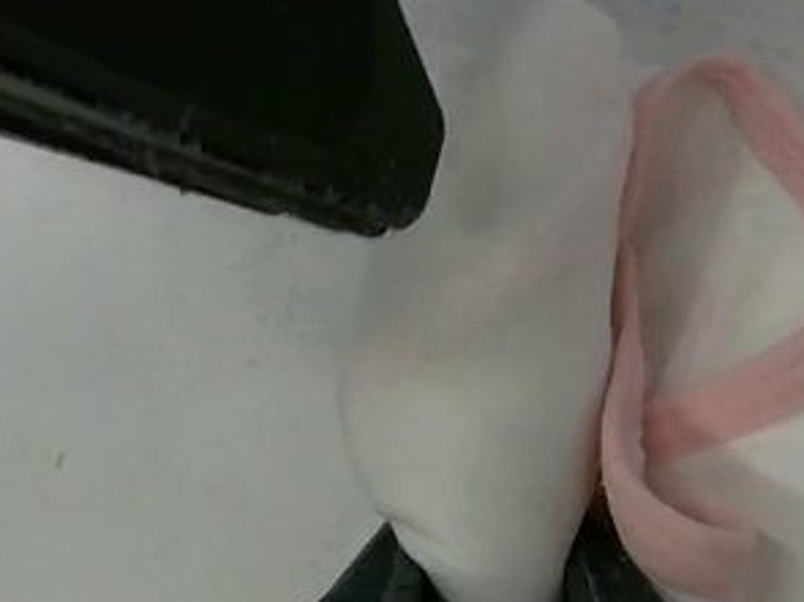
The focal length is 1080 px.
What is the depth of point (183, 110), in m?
0.09
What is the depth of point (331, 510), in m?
0.18
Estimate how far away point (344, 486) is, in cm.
18.1
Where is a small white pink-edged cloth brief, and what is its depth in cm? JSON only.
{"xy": [625, 298], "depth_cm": 14.1}
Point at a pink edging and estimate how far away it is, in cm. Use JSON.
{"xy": [699, 554], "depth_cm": 13.1}
